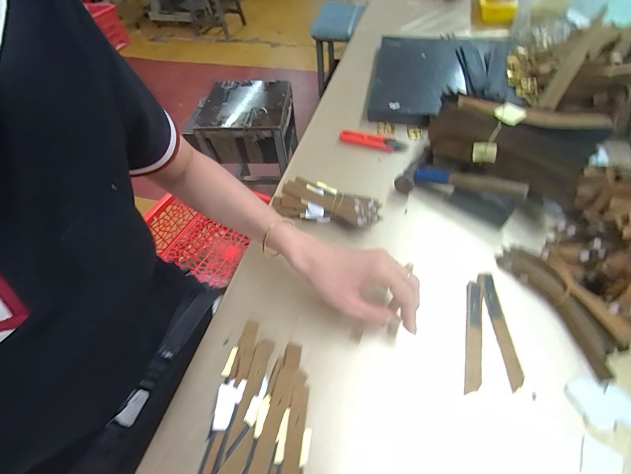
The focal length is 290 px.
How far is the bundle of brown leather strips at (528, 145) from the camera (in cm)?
41.7
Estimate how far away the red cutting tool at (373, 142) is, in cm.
50.7
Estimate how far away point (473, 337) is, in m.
0.316
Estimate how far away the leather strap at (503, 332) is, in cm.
32.1
